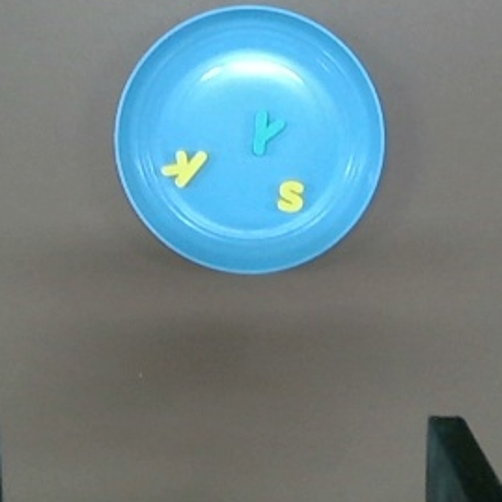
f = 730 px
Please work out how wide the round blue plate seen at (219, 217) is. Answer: 19.9 cm
